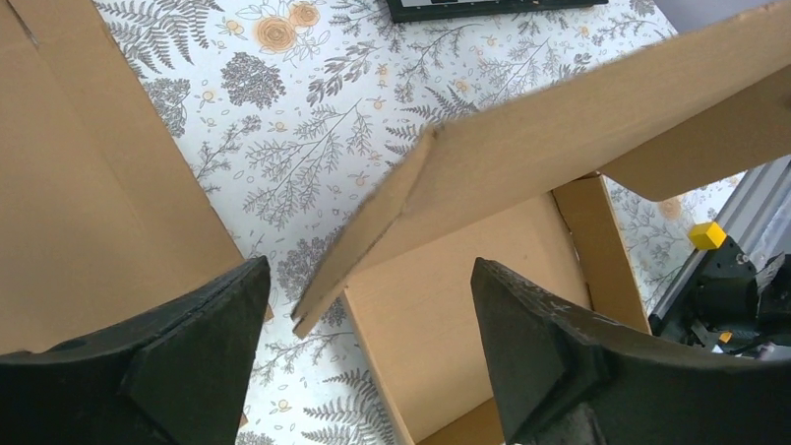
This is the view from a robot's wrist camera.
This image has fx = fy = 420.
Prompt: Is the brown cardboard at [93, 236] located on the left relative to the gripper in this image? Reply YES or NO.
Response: YES.

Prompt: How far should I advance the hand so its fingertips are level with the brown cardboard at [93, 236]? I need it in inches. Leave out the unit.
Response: 5.1

